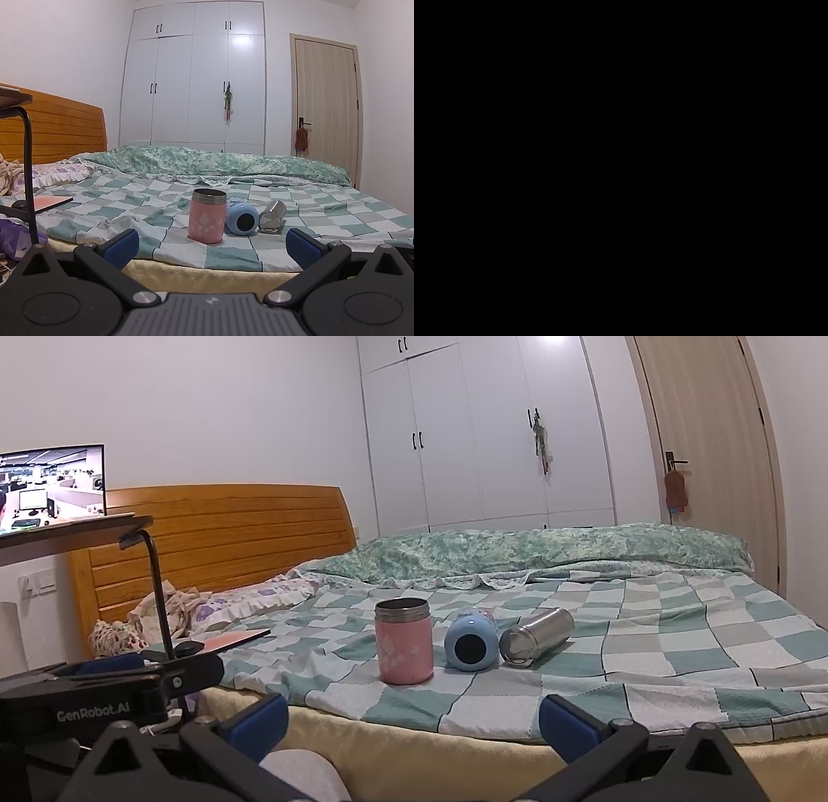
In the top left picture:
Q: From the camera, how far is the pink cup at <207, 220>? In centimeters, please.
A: 47.3 centimeters
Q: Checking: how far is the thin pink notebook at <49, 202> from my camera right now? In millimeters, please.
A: 676 millimeters
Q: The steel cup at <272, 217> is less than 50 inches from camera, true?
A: Yes
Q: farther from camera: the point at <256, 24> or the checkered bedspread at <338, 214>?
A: The point at <256, 24>
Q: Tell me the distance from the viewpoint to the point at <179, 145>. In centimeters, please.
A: 253.7 centimeters
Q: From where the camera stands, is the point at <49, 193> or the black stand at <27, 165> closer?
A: The black stand at <27, 165>
